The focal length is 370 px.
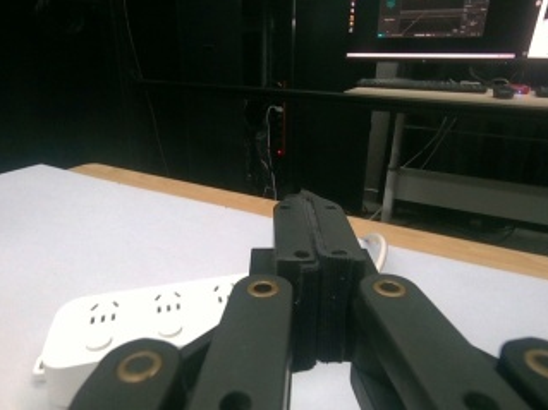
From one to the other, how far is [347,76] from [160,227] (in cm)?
172.8

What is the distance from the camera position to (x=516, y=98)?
1.132m

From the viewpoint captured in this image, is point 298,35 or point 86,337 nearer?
point 86,337

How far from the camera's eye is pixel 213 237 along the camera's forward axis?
0.421 metres

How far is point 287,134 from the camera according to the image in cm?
221.0

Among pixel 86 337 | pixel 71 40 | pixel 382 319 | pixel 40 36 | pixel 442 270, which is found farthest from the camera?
pixel 71 40

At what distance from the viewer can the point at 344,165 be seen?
2.007 meters

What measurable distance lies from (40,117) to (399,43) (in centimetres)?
130.4

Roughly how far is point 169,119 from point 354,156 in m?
0.923

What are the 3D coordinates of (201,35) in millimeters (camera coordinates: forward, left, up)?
(1459, 285, 671)

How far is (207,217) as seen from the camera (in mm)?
472

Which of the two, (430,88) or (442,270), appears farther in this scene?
(430,88)

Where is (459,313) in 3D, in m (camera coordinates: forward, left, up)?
(0.310, -0.152, -0.089)

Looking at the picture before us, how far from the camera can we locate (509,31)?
4.461ft

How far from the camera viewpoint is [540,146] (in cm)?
181.7

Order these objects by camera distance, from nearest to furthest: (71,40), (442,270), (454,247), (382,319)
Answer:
(382,319)
(442,270)
(454,247)
(71,40)

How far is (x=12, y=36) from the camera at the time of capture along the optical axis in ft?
3.018

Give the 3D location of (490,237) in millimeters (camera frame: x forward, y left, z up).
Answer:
(1894, -1085, -164)

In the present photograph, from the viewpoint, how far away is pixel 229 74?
1.526 metres

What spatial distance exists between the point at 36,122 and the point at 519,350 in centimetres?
120.7

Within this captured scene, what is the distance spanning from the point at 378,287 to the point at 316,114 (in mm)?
2102

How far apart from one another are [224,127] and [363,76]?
78.0 centimetres
